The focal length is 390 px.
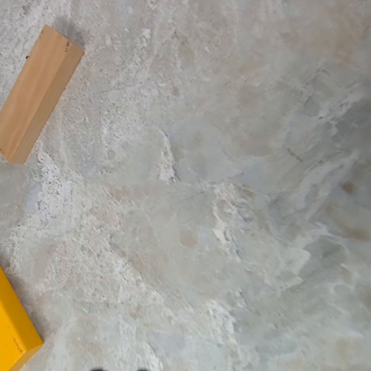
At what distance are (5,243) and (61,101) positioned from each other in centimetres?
9.1

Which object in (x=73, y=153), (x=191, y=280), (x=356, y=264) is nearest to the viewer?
(x=356, y=264)

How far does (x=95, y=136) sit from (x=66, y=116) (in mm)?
25

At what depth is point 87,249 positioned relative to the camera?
8.38 inches

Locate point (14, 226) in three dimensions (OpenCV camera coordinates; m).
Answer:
(-0.110, 0.024, 0.230)

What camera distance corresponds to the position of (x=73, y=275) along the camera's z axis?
21.5cm

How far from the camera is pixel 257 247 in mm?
186

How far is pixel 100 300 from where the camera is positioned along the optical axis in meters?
0.208

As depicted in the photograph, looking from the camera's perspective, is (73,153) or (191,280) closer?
(191,280)

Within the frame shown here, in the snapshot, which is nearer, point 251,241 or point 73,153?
point 251,241

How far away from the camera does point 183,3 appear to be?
0.203m

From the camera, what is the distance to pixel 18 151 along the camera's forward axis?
8.65 inches

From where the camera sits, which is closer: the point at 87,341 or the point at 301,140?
the point at 301,140

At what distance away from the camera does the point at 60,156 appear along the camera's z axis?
222 mm

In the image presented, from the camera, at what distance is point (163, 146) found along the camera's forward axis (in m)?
0.202

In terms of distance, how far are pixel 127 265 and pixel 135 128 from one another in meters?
0.069

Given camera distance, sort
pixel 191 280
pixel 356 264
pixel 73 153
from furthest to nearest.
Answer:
pixel 73 153 → pixel 191 280 → pixel 356 264

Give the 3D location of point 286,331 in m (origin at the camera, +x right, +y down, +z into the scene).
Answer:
(0.042, 0.059, 0.180)

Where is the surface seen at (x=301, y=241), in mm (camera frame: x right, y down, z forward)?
(48, 23, 180)

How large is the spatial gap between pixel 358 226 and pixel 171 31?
125 millimetres

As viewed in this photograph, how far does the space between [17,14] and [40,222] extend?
0.426 feet

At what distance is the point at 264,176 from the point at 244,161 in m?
0.012

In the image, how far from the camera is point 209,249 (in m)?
0.192
